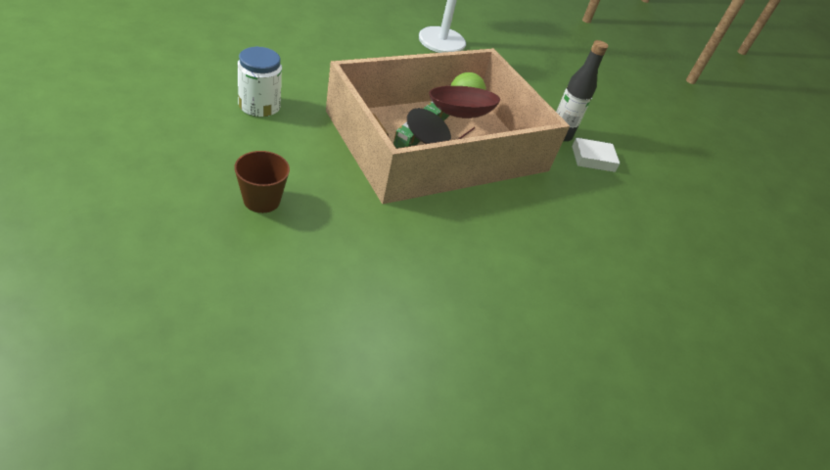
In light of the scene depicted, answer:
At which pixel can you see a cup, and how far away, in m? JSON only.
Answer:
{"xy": [261, 173], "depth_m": 1.053}

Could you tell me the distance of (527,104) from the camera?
1282mm

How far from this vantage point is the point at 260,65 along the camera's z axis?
1.140 meters

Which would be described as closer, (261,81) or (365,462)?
(365,462)

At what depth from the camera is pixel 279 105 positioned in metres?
1.231

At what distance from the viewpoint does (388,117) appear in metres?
1.300

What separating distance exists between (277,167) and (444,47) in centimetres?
70.5

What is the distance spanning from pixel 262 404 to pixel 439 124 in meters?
0.693

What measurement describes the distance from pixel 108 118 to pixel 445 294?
72.4cm

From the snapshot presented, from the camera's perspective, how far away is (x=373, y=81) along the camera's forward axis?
1263mm

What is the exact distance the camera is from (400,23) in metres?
1.621

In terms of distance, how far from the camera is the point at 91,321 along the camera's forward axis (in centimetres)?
82.7

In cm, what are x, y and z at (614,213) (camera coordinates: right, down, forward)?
(41.1, -4.3, 122.2)

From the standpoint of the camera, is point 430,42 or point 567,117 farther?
point 430,42

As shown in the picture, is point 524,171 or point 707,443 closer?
point 707,443

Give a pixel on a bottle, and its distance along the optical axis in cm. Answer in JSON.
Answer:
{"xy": [581, 89], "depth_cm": 127.7}

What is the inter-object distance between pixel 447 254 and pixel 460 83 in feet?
1.365

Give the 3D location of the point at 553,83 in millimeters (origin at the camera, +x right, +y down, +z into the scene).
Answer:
(364, -397, 1554)

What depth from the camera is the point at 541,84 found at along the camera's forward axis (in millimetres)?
1538
